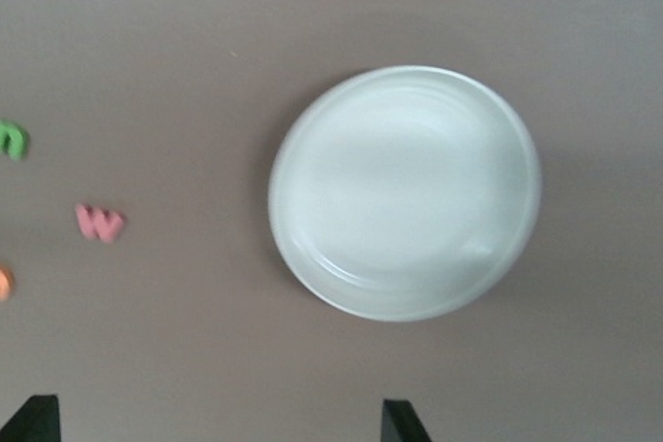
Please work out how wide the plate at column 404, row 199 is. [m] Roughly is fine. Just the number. 0.20
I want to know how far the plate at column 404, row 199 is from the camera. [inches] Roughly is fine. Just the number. 17
